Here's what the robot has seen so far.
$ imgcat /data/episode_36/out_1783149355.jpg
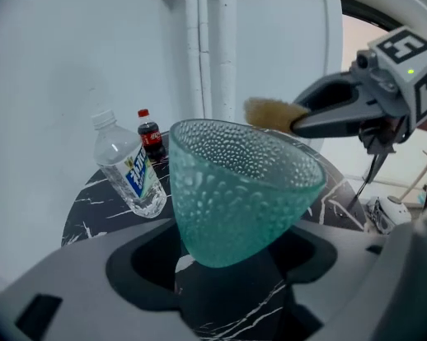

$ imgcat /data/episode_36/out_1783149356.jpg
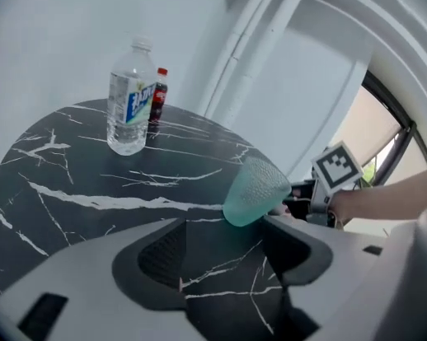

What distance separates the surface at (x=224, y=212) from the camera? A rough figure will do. 20 centimetres
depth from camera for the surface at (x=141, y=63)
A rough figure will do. 13 centimetres
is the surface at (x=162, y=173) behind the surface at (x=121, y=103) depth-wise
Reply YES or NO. YES
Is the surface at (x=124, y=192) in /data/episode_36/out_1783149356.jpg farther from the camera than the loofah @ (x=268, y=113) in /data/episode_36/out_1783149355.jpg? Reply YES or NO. YES
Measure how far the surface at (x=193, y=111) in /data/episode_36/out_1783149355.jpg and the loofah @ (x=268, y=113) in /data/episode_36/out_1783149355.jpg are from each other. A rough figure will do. 70 centimetres
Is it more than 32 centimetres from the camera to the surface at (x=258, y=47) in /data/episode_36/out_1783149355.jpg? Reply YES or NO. YES
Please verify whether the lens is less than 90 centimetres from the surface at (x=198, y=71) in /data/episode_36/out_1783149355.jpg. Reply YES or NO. YES
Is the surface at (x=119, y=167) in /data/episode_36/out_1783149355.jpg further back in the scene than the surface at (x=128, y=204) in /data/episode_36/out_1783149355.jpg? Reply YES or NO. NO
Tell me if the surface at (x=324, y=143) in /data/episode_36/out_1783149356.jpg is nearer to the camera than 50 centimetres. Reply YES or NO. NO
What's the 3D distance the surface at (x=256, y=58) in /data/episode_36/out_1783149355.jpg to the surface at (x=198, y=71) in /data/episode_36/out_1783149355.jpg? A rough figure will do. 35 centimetres
